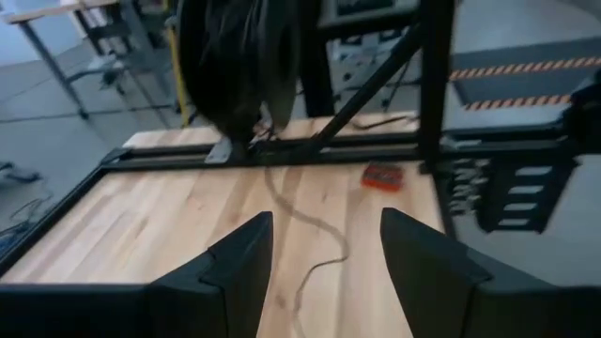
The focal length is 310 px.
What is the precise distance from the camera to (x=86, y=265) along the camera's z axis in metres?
0.505

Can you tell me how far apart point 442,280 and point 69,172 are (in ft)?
9.366

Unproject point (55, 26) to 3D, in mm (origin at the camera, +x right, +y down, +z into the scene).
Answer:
(-3092, -1815, 3766)

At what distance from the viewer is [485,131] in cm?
55.8

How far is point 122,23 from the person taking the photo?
110.88 inches

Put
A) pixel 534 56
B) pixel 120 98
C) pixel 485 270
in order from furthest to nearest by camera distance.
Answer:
1. pixel 120 98
2. pixel 534 56
3. pixel 485 270

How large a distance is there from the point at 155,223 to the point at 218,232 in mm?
134

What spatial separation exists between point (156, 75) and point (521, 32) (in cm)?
336.7

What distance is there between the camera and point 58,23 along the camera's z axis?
149.02 inches

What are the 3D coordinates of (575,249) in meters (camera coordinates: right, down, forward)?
(1.045, 0.298, 1.156)

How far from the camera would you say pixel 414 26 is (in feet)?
1.403

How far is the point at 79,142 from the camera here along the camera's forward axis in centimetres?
267.0

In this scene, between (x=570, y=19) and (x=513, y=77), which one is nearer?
(x=513, y=77)

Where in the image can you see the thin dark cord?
(312, 220)

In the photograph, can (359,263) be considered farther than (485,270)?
Yes

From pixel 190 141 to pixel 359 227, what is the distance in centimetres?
49.4

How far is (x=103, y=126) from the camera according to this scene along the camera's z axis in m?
2.859

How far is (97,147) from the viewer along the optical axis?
99.67 inches
